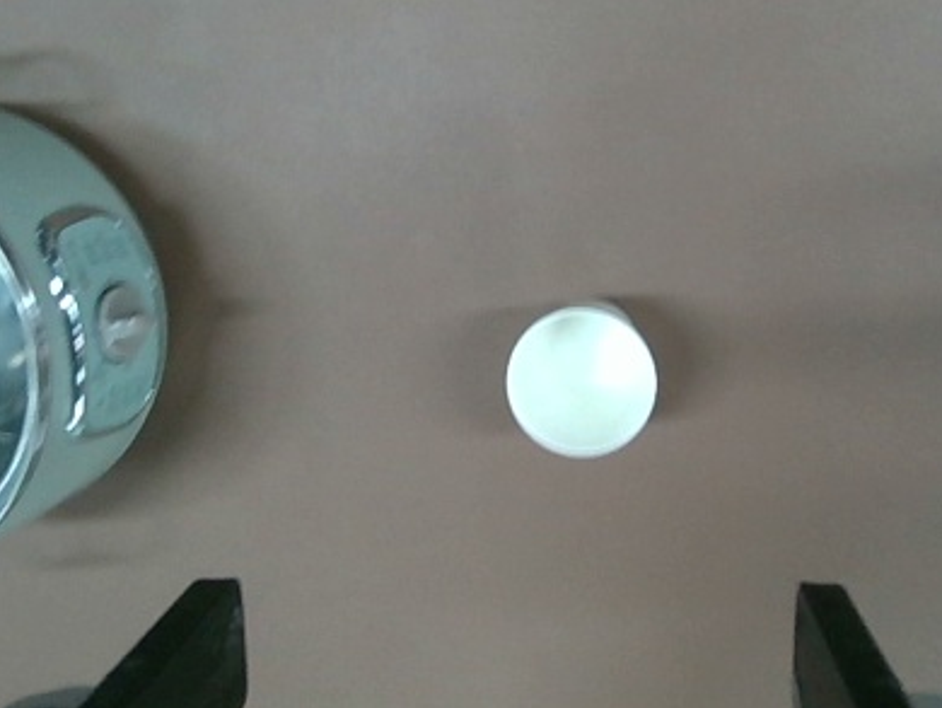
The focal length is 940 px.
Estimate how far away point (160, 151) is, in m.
0.56
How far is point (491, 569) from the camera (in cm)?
59.1
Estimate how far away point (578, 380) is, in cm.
49.6
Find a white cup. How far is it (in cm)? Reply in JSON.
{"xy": [583, 370], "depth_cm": 49.6}
